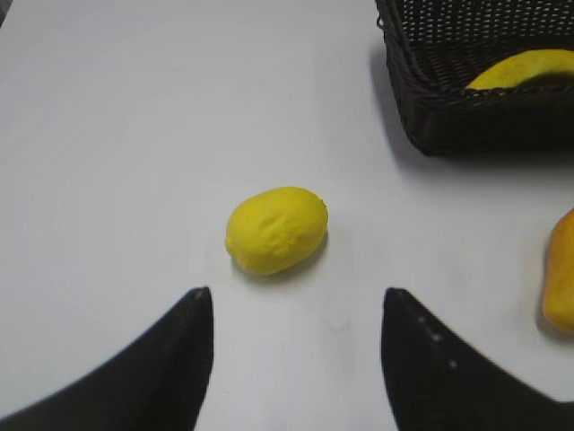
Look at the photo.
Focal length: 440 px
**I need the approach-axis distance from the fingertips to the small rounded yellow fruit located at (276, 230).
A: 1 inch
B: 4 inches
C: 8 inches
D: 2 inches**
C

**how far is the hand from the banana located at (524, 70) at the finger tips
A: 15 inches
B: 5 inches
C: 8 inches**
A

**How should I move, left or right, to get my gripper in line with the small rounded yellow fruit located at (276, 230)?
A: right
B: left**
B

